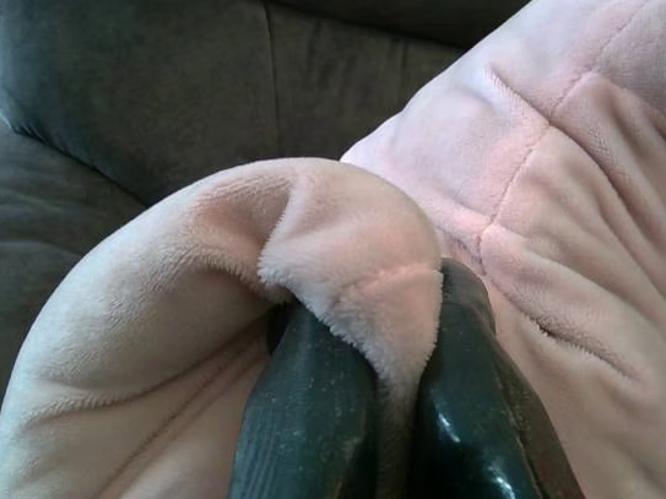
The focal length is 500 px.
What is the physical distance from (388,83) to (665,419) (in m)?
0.519

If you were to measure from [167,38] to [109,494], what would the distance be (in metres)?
0.494

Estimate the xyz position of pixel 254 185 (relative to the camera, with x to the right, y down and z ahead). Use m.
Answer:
(-0.012, -0.010, 0.077)

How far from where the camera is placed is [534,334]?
0.100 meters

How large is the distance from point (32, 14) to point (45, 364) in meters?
0.511

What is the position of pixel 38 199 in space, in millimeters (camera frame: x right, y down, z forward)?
(-273, -47, 462)

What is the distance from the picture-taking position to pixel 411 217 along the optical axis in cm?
7.3

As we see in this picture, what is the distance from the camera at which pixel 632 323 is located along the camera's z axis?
104 millimetres

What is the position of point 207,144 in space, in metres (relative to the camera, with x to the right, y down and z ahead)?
(-0.131, -0.111, 0.523)

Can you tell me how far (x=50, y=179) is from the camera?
487 mm

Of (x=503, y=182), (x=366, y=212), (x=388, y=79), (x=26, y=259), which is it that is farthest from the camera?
(x=388, y=79)

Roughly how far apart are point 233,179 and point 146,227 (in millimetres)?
16

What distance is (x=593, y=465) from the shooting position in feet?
0.303

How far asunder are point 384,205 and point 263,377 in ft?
0.096

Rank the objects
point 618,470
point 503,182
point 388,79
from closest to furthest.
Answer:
point 618,470, point 503,182, point 388,79

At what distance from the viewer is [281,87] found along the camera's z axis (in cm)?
53.1

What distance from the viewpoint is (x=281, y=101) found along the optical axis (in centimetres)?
53.4

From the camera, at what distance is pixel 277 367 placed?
0.206 feet

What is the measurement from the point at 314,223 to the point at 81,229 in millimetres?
449

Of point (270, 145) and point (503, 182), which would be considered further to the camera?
point (270, 145)

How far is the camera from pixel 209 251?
0.074 metres

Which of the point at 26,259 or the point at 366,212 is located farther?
the point at 26,259

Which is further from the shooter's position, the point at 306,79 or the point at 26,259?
the point at 306,79
